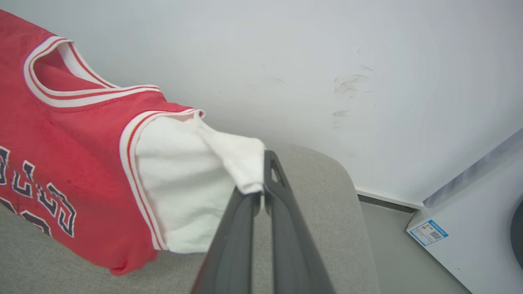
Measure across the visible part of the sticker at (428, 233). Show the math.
True size ≈ 7.5 cm
Opposite edges: (423, 223), (433, 242)
Apparent size = √((433 - 423)² + (242 - 223)²) = 21 px
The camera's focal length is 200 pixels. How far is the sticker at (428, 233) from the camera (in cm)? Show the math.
Distance = focal length · true size / apparent size = 200 · 7.5 / 21 = 71.4 cm
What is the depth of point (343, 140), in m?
0.648
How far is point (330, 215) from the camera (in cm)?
35.2
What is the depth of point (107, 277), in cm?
21.5
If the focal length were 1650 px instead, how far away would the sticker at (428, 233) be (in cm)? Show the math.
Distance = focal length · true size / apparent size = 1650 · 7.5 / 21 = 589.3 cm
